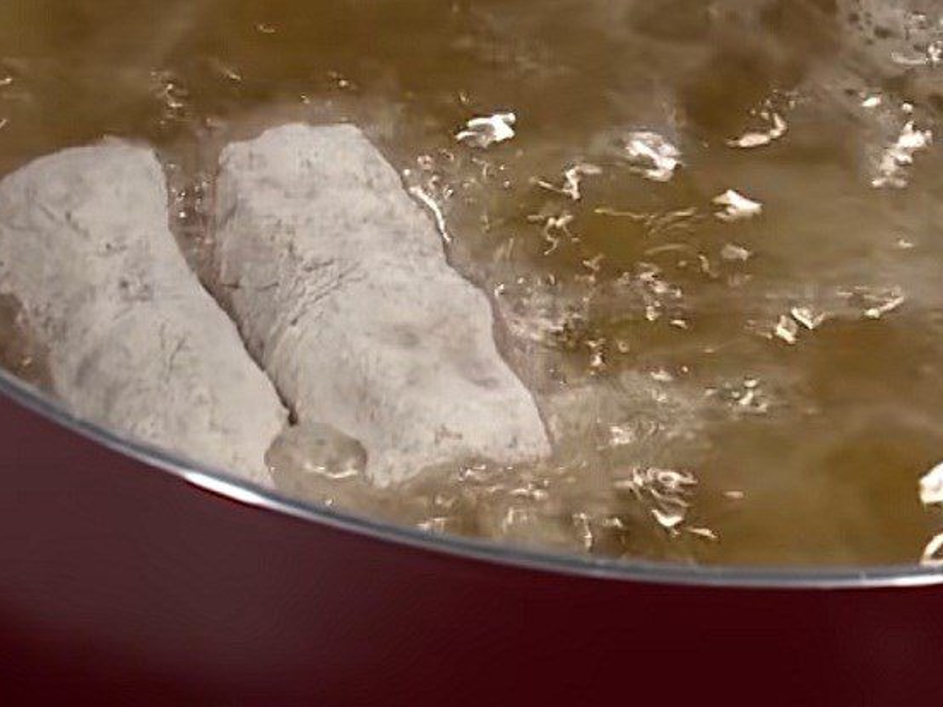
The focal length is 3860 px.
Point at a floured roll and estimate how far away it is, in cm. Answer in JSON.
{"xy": [361, 305], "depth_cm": 67.6}
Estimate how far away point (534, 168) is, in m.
0.741
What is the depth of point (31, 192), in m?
0.698
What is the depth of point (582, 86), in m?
0.762
